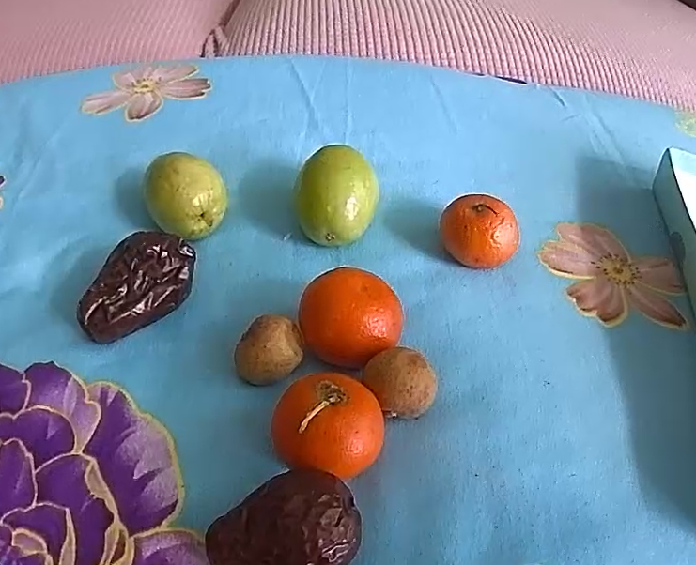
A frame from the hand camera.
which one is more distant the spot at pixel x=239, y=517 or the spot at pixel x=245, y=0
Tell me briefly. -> The spot at pixel x=245, y=0, I'd say.
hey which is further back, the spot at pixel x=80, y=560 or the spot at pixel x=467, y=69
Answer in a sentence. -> That would be the spot at pixel x=467, y=69.
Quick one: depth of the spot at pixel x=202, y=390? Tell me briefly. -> About 20.2 centimetres.
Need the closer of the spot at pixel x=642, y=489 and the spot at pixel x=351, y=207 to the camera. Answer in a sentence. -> The spot at pixel x=642, y=489 is closest.
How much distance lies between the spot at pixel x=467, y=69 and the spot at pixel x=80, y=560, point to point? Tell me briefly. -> About 44.2 centimetres, straight-line.
